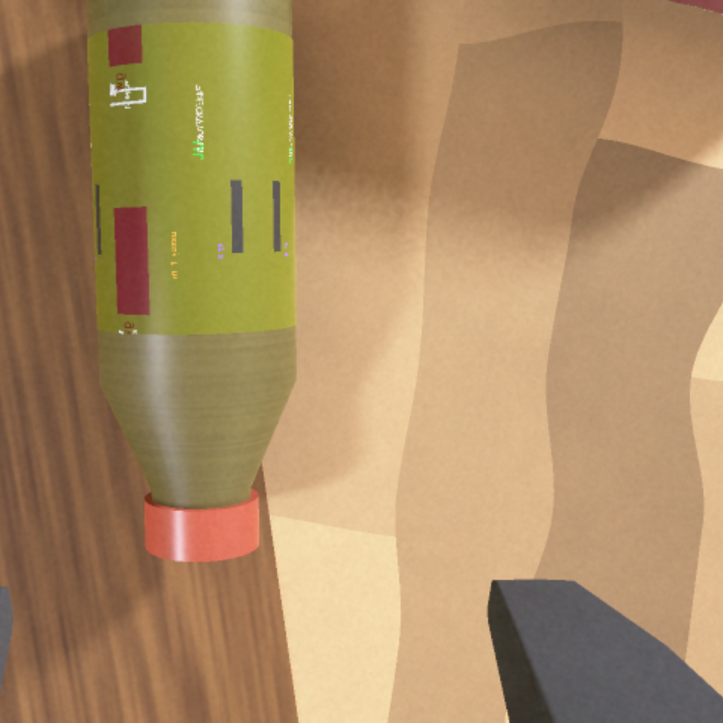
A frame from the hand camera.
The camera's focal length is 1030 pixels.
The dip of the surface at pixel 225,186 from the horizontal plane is 21°.
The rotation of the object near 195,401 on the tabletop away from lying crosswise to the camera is 90°.
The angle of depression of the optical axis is 82°.
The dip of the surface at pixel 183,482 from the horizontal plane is 27°.
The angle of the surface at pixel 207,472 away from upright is 64°.
